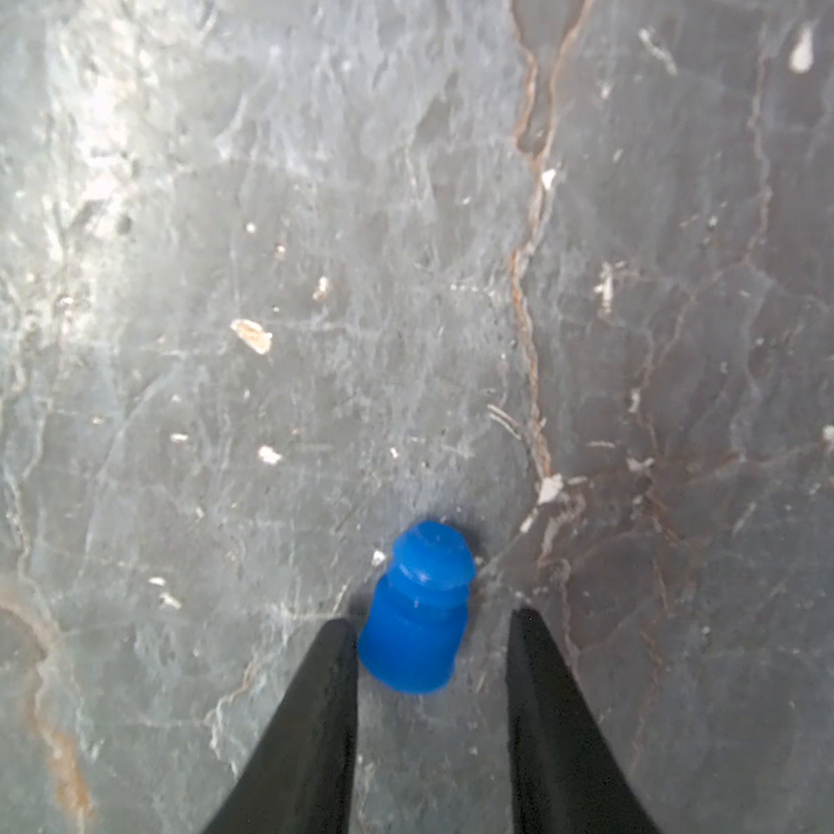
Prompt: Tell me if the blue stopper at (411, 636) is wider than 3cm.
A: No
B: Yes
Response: A

